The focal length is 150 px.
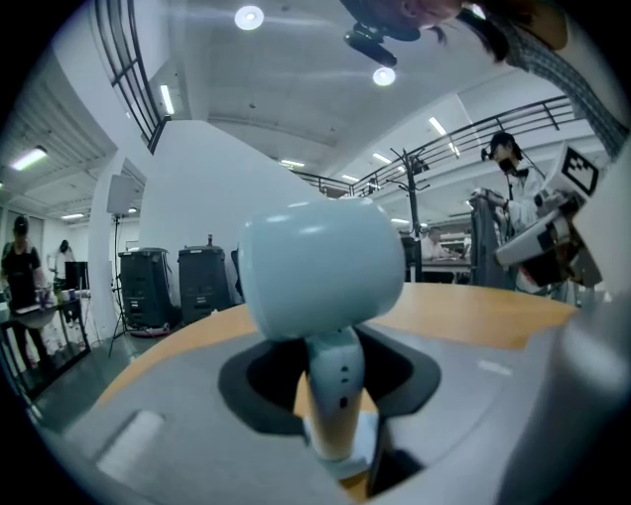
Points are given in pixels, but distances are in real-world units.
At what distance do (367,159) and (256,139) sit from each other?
12.596 ft

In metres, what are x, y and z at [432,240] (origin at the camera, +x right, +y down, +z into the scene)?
(1.508, -0.152, 1.637)

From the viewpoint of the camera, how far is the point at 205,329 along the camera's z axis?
11.66 inches

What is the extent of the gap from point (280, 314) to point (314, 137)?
17.966ft

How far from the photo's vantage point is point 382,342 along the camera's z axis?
0.070m

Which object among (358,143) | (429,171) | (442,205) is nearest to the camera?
(429,171)

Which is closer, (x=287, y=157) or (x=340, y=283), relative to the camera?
(x=340, y=283)

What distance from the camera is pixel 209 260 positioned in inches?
57.48

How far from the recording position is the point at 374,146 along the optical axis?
12.954 ft

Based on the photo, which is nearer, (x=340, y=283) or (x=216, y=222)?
(x=340, y=283)

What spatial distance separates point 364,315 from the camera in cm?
7.3

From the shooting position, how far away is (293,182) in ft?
8.303

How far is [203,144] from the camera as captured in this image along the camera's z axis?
1.755 metres

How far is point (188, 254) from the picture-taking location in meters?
1.341

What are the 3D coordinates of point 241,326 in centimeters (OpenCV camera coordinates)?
(-18.1, 18.2, 32.6)

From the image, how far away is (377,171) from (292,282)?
4.846 metres

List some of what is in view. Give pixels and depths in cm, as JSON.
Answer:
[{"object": "fan", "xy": [320, 270], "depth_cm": 6.4}]

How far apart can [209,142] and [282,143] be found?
3.129m
